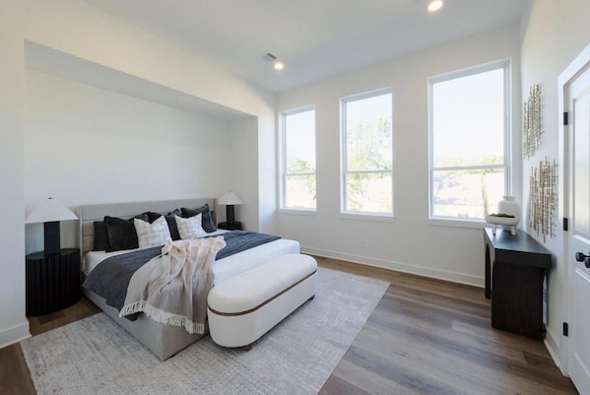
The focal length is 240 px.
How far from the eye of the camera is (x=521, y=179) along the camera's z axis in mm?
2882

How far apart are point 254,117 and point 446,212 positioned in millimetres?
3714

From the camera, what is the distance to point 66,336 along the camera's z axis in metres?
2.27

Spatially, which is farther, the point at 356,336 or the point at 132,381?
the point at 356,336

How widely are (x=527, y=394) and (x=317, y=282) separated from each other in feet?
7.25

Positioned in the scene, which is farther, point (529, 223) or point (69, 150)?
point (69, 150)

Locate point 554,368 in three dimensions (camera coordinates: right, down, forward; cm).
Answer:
(191, 126, 175)

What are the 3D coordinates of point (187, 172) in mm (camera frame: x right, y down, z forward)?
(-1988, -460, 4527)

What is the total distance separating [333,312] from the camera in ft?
8.52

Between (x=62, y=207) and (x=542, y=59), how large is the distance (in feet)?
16.5

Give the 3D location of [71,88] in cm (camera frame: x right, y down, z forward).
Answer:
(-290, -142, 319)

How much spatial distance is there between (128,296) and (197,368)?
32.6 inches

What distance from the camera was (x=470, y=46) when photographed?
10.3 ft

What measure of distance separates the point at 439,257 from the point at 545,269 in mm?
1468

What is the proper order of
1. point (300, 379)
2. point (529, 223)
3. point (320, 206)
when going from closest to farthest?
point (300, 379) → point (529, 223) → point (320, 206)

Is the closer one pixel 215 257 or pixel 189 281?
pixel 189 281

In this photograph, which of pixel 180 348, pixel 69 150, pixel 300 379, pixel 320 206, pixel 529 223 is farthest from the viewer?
pixel 320 206

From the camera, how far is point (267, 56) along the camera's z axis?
366 centimetres

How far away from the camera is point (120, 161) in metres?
3.67

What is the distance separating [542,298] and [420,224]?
64.5 inches

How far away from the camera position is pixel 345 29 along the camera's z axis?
9.91 ft

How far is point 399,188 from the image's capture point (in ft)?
12.3

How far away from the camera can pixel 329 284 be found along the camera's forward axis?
10.9ft
